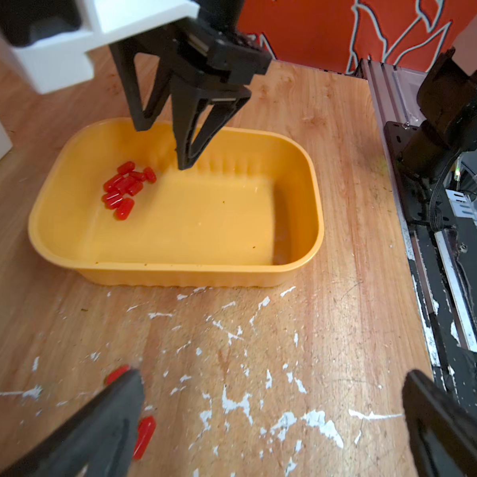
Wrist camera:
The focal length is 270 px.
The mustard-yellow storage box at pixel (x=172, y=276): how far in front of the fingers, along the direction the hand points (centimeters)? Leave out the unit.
12.7
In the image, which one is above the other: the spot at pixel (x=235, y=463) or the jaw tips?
The jaw tips.
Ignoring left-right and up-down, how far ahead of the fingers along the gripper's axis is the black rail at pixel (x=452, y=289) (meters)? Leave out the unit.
0.190
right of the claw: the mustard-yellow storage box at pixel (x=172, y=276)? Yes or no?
No.
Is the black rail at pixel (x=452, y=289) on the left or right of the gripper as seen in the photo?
right
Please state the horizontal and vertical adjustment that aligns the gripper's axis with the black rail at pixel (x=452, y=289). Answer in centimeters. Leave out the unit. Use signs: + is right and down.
(21.7, 11.4)
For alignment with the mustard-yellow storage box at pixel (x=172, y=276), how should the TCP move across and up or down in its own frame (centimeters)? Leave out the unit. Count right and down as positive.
(-8.4, 5.0)
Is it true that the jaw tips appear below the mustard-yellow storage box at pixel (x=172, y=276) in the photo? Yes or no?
Yes.
